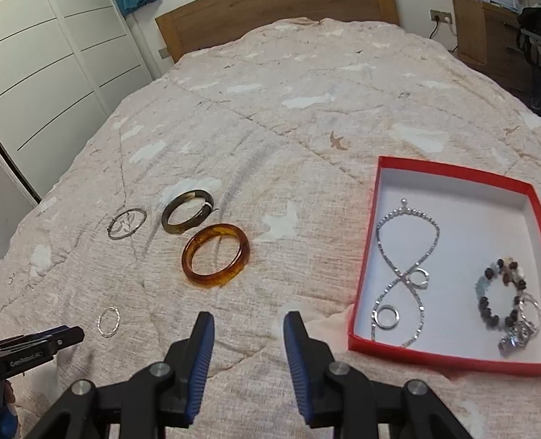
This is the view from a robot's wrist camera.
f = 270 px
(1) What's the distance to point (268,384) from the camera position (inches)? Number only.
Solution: 6.7
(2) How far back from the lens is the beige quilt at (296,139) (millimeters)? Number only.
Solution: 410
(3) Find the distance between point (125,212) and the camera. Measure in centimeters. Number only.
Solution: 39.2
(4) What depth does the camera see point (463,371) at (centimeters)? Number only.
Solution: 13.0
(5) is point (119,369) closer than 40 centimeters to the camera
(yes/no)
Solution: Yes.
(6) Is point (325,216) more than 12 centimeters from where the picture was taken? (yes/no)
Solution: Yes.
